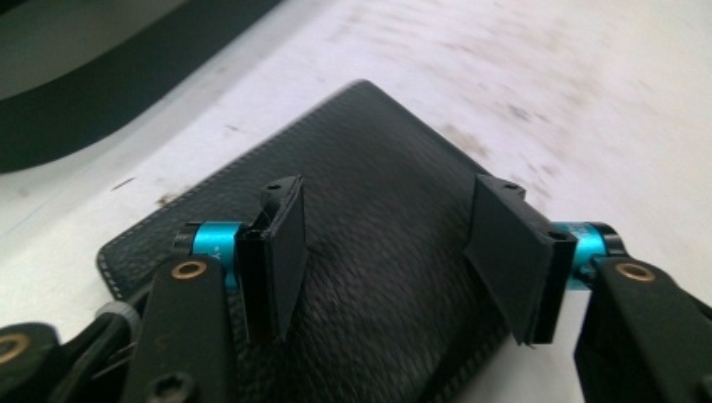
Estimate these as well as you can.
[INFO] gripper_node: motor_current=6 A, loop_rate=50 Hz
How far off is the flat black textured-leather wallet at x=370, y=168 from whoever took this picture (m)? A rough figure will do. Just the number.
0.12

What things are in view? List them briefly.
Black and blue gripper fingers, a flat black leather-like item, a white surface, a curved dark object.

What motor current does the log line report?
The log line reports a motor current of 6 A.

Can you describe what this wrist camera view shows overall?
A two-fingered gripper with black pads and bright blue parts is open above a flat, black, leather-textured item with stitched edges. The item lies on a white surface with some dark smudges and scuffs. Part of a curved dark object is visible in the upper left corner.

